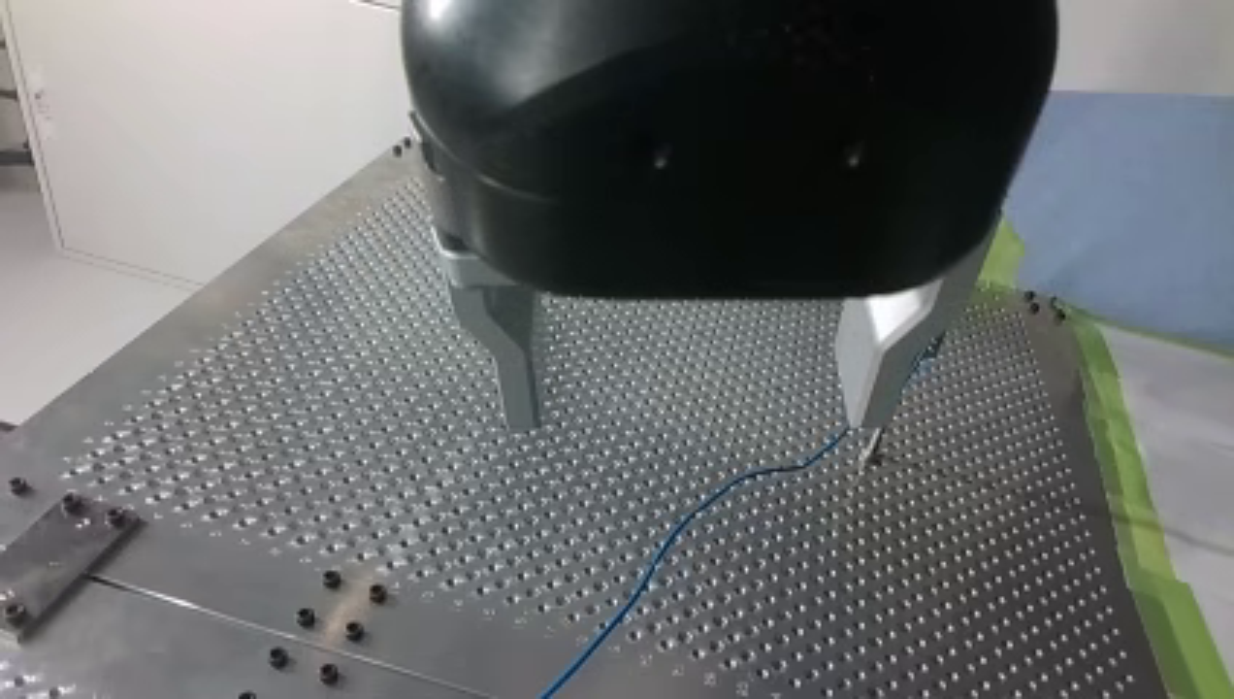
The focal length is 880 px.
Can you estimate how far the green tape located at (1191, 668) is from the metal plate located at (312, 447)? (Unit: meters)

About 0.627 m

